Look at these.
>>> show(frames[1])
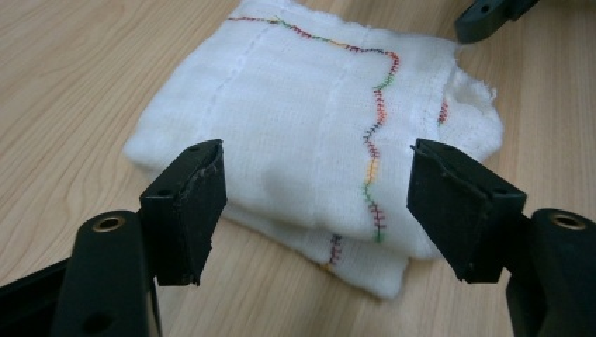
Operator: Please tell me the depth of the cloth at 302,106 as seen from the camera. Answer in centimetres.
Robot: Roughly 14.1 centimeters
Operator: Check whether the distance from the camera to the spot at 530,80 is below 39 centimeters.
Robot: Yes
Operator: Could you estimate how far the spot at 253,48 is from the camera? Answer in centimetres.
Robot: Roughly 15.3 centimeters
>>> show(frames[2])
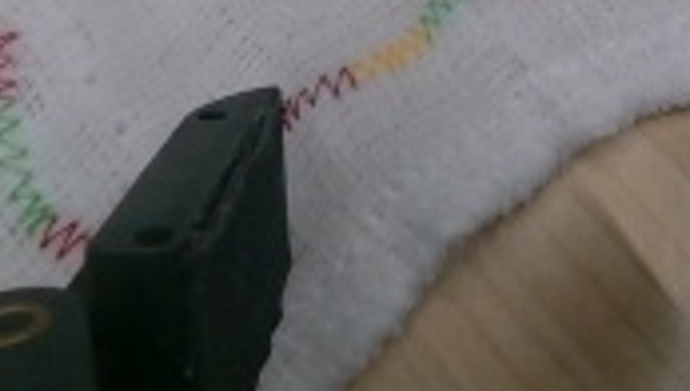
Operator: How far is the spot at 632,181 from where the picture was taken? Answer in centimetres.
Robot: Roughly 11.8 centimeters
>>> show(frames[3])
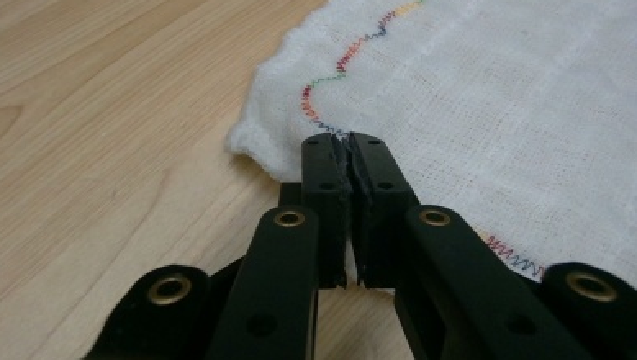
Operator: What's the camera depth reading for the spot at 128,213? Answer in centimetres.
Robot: Roughly 11.7 centimeters
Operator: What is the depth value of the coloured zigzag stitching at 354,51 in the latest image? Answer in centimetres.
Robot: Roughly 14.6 centimeters
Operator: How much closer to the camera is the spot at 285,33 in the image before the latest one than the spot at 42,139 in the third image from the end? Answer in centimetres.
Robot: 4.1 centimeters
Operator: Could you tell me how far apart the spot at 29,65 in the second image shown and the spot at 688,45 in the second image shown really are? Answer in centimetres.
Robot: Roughly 9.3 centimeters
